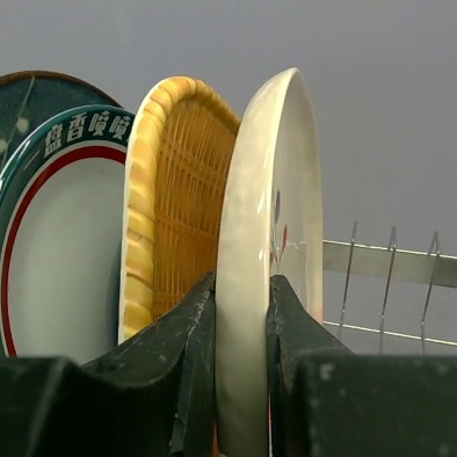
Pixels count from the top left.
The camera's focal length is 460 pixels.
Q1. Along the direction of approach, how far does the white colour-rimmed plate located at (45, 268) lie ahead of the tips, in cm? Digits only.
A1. 3.6

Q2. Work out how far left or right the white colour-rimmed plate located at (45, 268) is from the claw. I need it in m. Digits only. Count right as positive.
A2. -0.094

